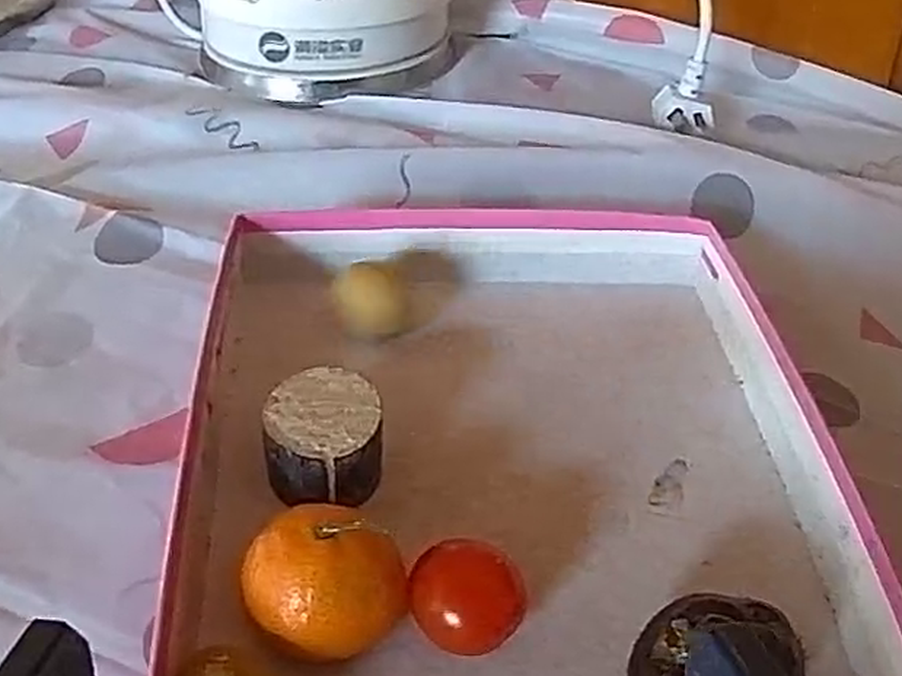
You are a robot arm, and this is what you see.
Input: Exceeds 0.04 meters in width: the tomato? (yes/no)
Output: no
